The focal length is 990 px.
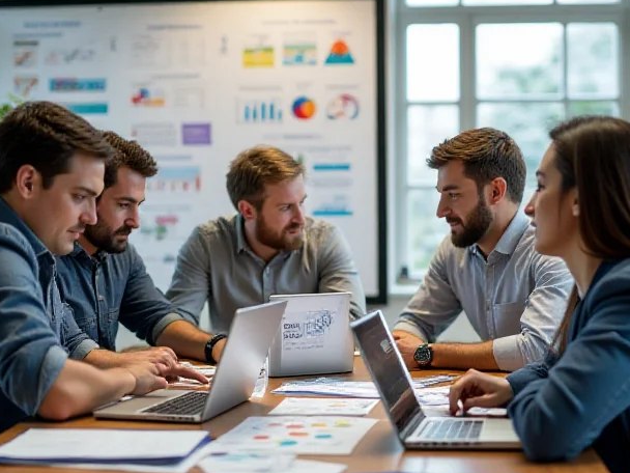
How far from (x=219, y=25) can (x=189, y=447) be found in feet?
12.2

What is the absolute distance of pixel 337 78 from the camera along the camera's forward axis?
499 centimetres

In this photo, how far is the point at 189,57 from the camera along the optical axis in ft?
16.7

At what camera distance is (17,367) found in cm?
179

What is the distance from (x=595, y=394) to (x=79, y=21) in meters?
4.17

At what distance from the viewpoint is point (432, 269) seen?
331 centimetres

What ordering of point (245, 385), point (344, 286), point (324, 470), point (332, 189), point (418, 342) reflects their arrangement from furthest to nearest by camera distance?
point (332, 189) → point (344, 286) → point (418, 342) → point (245, 385) → point (324, 470)

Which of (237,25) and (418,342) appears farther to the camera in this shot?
(237,25)

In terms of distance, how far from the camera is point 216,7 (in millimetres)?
5060

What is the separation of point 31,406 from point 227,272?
1722 millimetres

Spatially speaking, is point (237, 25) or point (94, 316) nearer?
point (94, 316)

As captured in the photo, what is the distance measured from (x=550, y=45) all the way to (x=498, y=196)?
7.47 feet

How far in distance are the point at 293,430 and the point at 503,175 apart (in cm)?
154

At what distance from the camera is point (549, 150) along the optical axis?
1969 mm

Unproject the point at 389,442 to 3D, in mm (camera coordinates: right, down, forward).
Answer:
(130, 360, 1749)

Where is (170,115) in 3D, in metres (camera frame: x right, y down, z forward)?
(-0.75, -0.62, 5.10)

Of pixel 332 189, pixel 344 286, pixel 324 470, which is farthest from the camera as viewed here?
pixel 332 189

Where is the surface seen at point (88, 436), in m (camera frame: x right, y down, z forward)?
(-0.40, 0.35, 1.77)

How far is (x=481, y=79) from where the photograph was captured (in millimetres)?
5140

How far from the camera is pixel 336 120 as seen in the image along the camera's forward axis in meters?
5.00

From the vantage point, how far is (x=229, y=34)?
199 inches

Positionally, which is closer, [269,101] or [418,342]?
[418,342]

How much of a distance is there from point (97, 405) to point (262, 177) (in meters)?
1.59
